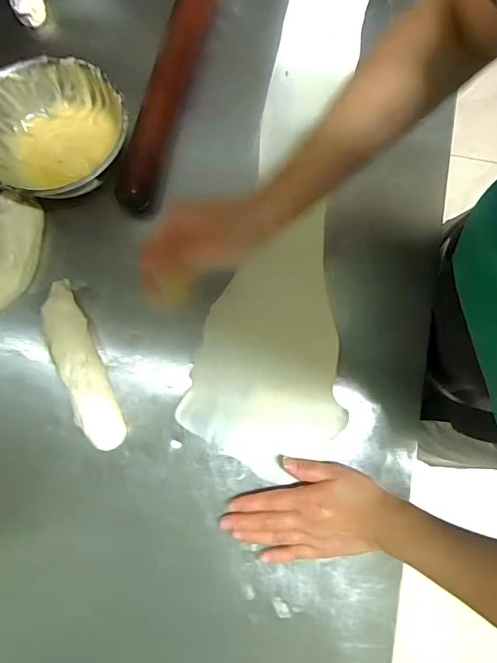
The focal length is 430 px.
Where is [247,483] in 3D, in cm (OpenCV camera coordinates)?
(0.1, 16.4, 47.4)

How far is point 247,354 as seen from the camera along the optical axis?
0.494m

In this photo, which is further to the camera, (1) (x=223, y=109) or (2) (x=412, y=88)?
(1) (x=223, y=109)

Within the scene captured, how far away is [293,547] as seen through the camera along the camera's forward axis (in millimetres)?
451

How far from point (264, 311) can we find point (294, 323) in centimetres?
3.8

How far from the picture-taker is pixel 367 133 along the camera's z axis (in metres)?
0.331

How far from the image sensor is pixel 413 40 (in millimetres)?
308

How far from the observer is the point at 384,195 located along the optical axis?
0.535 metres

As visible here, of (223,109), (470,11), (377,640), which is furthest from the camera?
(223,109)

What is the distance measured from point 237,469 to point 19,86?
0.491 meters

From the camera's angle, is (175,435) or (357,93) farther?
(175,435)

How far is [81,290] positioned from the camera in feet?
1.698

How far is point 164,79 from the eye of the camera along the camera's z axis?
0.495m

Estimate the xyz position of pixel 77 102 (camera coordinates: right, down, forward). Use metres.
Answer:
(-0.203, -0.276, 0.515)

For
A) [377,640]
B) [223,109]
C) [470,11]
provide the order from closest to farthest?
1. [470,11]
2. [377,640]
3. [223,109]

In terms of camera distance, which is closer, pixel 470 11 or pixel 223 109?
pixel 470 11

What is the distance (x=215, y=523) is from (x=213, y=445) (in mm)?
81

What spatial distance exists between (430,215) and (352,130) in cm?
25.7

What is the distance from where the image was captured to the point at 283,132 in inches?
20.20

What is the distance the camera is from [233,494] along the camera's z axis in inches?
18.60

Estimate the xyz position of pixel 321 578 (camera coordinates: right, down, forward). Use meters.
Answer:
(0.079, 0.259, 0.460)

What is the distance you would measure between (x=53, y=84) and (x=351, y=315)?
44.1 centimetres

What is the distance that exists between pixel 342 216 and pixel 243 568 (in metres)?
0.432
